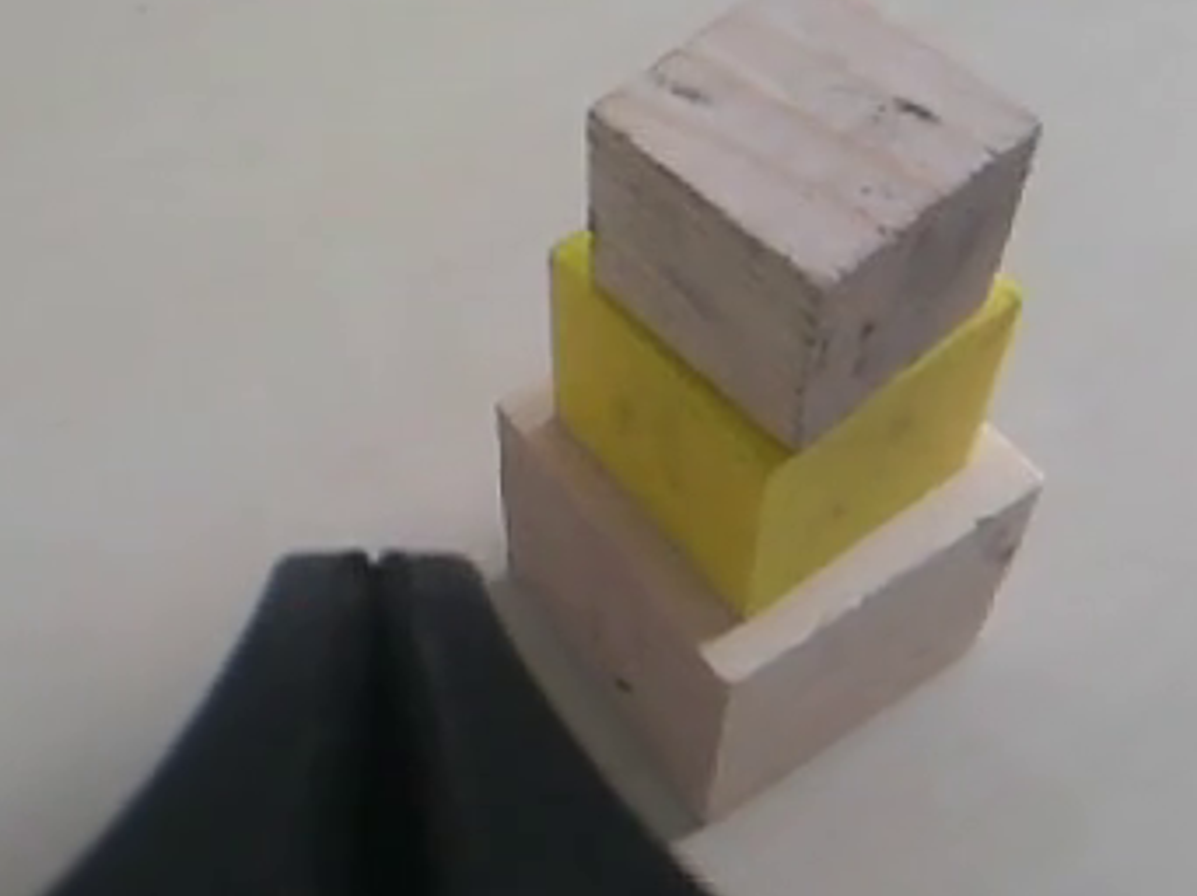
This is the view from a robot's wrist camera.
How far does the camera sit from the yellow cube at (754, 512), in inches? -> 11.8 in
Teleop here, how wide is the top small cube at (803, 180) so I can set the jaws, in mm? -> 68 mm
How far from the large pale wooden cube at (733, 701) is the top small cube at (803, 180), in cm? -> 12.2 cm
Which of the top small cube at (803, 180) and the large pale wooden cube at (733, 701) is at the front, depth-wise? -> the top small cube
